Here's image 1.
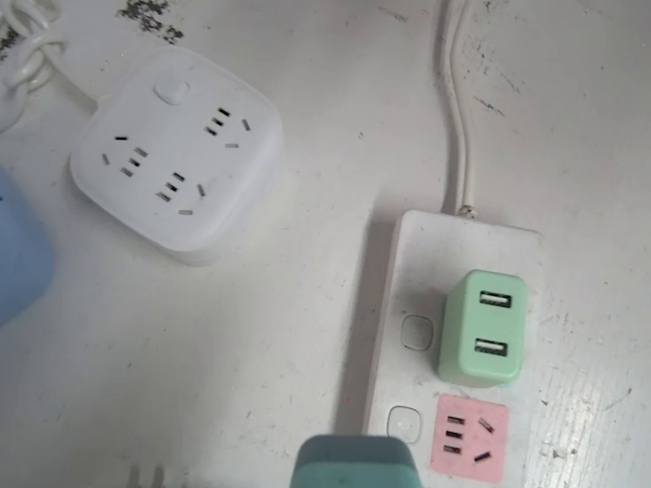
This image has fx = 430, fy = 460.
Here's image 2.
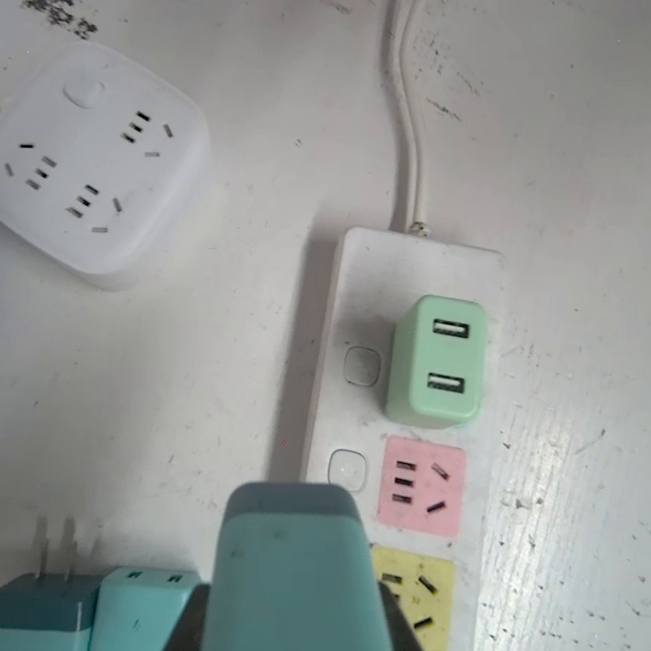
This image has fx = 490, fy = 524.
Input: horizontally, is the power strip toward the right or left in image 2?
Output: right
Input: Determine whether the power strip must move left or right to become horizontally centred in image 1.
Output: left
